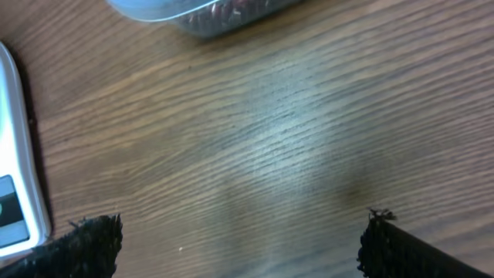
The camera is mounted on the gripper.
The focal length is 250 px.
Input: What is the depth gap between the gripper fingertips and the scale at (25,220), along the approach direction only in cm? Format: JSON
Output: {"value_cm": 8.0}
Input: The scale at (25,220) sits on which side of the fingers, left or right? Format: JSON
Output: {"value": "left"}
